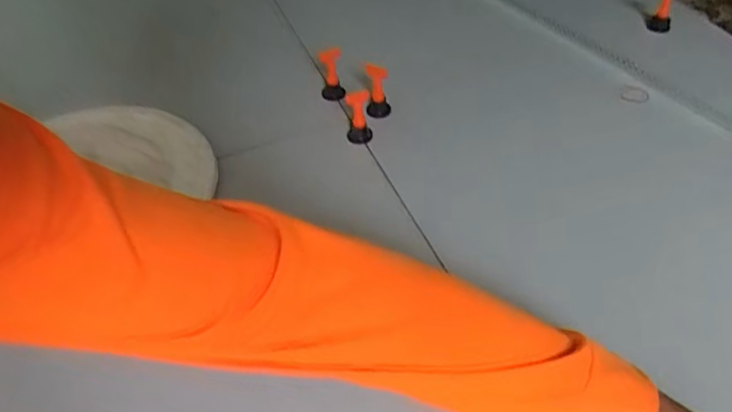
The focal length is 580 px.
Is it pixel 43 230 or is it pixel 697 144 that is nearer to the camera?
pixel 43 230

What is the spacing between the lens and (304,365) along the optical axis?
0.344 meters

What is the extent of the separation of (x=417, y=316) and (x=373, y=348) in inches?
1.28

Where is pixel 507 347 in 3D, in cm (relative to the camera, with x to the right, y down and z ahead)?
(9.3, 9.3, 38.1)

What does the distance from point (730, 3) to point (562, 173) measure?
65.0 centimetres

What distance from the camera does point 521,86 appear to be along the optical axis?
0.856 m

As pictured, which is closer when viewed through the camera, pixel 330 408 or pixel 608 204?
pixel 330 408

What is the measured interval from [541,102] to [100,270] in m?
0.734

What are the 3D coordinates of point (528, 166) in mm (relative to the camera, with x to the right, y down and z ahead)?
(248, -60, 886)

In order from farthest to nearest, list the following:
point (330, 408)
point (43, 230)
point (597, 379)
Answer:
point (330, 408) > point (597, 379) > point (43, 230)

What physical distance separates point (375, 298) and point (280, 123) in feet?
1.906

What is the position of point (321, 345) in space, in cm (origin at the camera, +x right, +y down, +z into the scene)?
(-2.6, 8.0, 33.7)

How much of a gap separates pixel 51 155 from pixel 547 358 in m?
0.312

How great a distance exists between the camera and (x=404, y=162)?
84.7cm

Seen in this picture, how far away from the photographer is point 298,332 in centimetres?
32.7

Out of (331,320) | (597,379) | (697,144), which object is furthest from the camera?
(697,144)

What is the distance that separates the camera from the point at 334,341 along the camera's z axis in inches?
13.34

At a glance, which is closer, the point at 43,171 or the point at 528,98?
the point at 43,171

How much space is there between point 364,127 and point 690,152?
42.2 cm

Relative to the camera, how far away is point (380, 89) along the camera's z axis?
2.526 feet

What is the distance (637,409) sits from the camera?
389 mm

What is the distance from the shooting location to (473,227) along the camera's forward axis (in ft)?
2.924

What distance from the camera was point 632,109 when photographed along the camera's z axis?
31.67 inches
